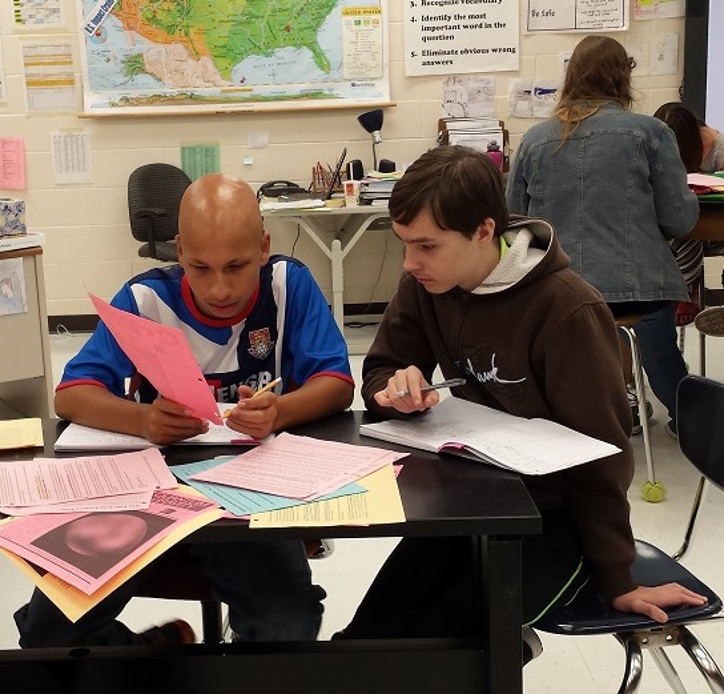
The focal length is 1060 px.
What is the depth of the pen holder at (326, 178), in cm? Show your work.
Edges: (311, 174), (343, 174)
Real size ~ 16.3 cm
Size in the image = 343 - 311 = 32 px
Distance from the camera = focal length * real size / size in the image = 1060 * 16.3 / 32 = 539.9 cm
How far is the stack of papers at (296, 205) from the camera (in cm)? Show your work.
Edges: (259, 205), (324, 205)
Real size ~ 29.6 cm
Size in the image = 324 - 259 = 65 px
Distance from the camera = focal length * real size / size in the image = 1060 * 29.6 / 65 = 482.7 cm
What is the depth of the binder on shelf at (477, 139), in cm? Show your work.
Edges: (436, 142), (508, 142)
Real size ~ 35.9 cm
Size in the image = 508 - 436 = 72 px
Distance from the camera = focal length * real size / size in the image = 1060 * 35.9 / 72 = 528.5 cm
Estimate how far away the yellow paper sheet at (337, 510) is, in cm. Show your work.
Edges: (249, 519), (402, 502)
Real size ~ 17.3 cm
Size in the image = sqrt((402 - 249)**2 + (519 - 502)**2) = 154 px
Distance from the camera = focal length * real size / size in the image = 1060 * 17.3 / 154 = 119.1 cm
